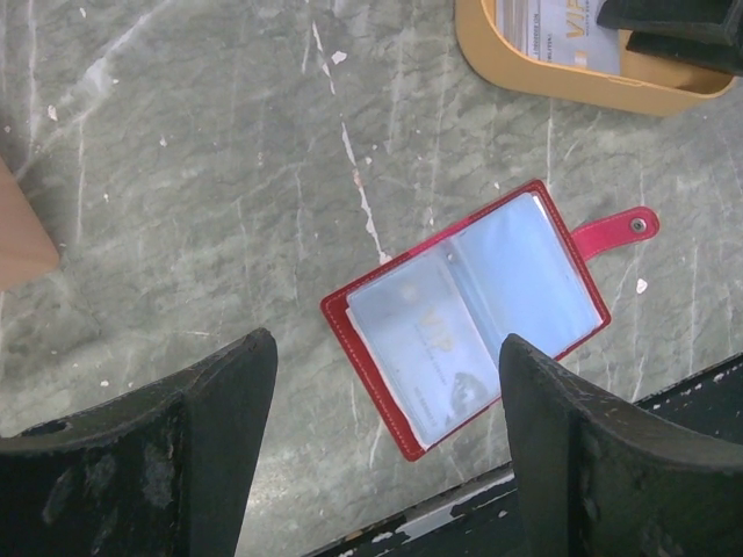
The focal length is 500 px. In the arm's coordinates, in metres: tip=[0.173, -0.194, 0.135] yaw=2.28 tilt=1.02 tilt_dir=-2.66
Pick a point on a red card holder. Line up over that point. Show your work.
Red card holder: at (628, 226)
Where the gripper would land: (313, 334)
Gap right in the picture: about 0.186 m
Gap up in the picture: about 0.067 m
Picture right, in the arm's axes = (cos(yaw), sin(yaw)) = (cos(2.28), sin(2.28)) = (-0.651, 0.759)
Picture up, in the arm's axes = (-sin(yaw), cos(yaw)) = (-0.759, -0.651)
Move = gap right * picture right + gap up * picture up = 0.186 * (-0.651, 0.759) + 0.067 * (-0.759, -0.651) = (-0.172, 0.098) m
New position = tip + move = (0.173, -0.194) + (-0.172, 0.098) = (0.001, -0.096) m
Length of the move = sqrt((-0.172)^2 + 0.098^2) = 0.198 m
Already lined up (within 0.02 m)? 0.198 >= 0.02, so no
